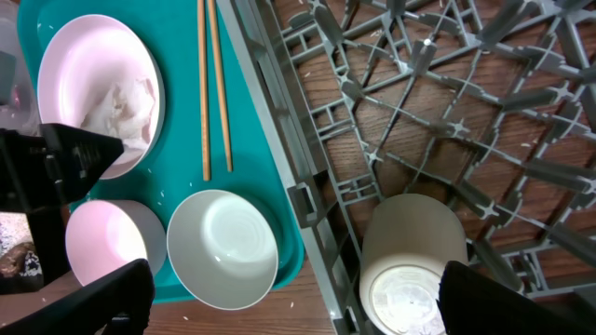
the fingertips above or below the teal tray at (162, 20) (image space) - below
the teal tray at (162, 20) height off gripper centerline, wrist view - 8.1 cm up
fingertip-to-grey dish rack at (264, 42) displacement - 2.6 cm to the left; 6.2 cm up; 18.2 cm forward
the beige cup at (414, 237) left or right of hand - right
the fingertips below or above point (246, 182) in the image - below
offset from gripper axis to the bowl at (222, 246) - 8.2 cm to the left; 14.8 cm down
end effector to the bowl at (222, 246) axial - 19.5 cm
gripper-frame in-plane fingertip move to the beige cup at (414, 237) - 6.9 cm to the right; 3.9 cm down
